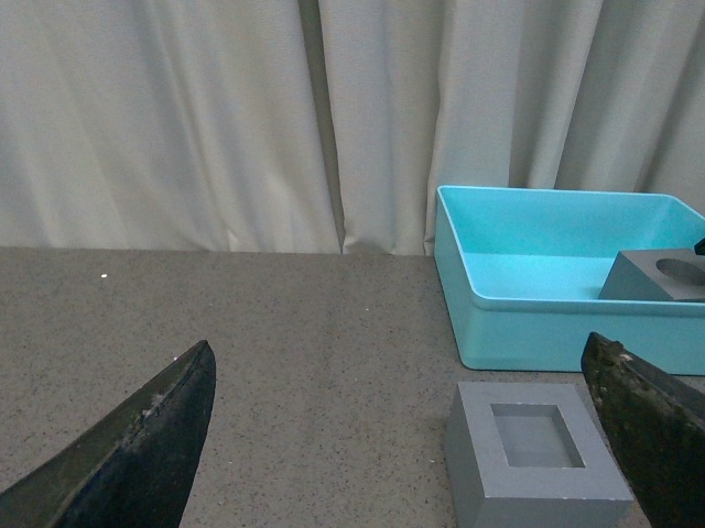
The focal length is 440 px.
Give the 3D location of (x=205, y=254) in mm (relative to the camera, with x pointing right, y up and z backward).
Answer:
(-207, 23, -620)

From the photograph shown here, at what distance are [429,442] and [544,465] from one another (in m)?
0.104

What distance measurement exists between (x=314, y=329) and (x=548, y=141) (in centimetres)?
37.1

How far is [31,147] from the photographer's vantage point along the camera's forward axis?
0.547m

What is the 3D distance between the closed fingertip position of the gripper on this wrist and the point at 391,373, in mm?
356

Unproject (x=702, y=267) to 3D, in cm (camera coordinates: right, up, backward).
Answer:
(38.2, 0.3, -47.5)

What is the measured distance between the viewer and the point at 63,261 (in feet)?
1.958

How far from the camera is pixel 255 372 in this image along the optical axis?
0.443 m

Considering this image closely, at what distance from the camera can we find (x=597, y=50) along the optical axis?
0.514m

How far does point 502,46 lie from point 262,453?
0.481 metres

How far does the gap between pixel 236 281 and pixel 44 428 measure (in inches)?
10.08

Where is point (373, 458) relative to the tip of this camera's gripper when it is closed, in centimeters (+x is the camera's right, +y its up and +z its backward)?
(0.8, -13.9, -26.6)

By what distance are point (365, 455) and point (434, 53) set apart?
43.5cm

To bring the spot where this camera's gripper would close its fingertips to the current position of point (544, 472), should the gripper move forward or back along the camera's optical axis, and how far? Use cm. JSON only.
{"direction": "forward", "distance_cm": 17.1}

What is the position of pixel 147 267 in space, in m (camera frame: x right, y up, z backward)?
(-0.276, 0.004, -0.590)

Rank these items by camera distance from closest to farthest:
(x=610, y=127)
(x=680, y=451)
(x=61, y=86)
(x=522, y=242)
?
(x=680, y=451) → (x=61, y=86) → (x=610, y=127) → (x=522, y=242)

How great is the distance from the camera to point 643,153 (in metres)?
0.595

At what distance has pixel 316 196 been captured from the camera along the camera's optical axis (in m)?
0.576

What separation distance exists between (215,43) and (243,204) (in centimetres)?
19.6

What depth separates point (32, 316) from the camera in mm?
503

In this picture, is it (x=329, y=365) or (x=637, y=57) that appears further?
(x=637, y=57)

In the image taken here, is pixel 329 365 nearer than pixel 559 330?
No

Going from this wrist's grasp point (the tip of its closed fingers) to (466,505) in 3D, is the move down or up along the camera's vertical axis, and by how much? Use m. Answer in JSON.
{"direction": "down", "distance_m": 0.143}

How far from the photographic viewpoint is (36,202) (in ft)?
1.930

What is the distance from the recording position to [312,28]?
0.483 metres

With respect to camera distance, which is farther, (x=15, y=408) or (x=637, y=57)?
(x=637, y=57)

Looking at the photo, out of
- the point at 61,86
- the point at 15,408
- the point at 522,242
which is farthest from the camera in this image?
the point at 522,242
